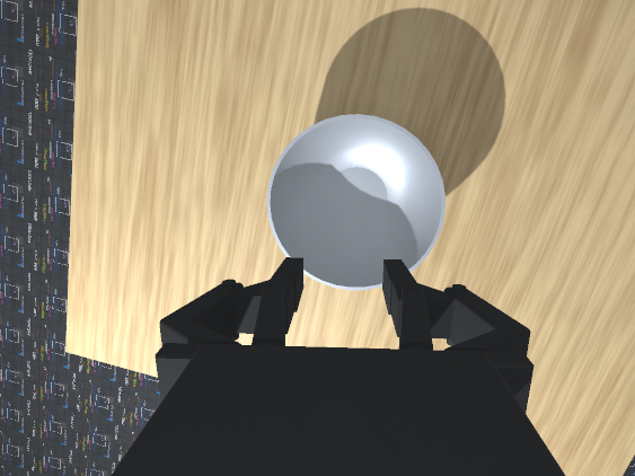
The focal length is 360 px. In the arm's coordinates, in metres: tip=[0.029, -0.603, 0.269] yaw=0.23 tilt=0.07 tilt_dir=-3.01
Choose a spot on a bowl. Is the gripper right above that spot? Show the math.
Bowl: pixel (355, 200)
Where the gripper would land: (359, 198)
Gap right in the image: about -0.005 m
Gap up in the image: about -0.002 m
Image right, in the arm's axes = (cos(yaw), sin(yaw)) = (cos(0.23), sin(0.23)) = (0.974, 0.228)
Image up, in the arm's axes = (-sin(yaw), cos(yaw)) = (-0.228, 0.974)
Move = gap right * image right + gap up * image up = -0.005 * (0.974, 0.228) + (-0.002) * (-0.228, 0.974) = (-0.004, -0.003) m
New position = tip + move = (0.029, -0.603) + (-0.004, -0.003) = (0.025, -0.606) m
Length of the move = sqrt((-0.004)^2 + (-0.003)^2) = 0.005 m
Lined up (within 0.02 m)? 0.005 < 0.02, so yes
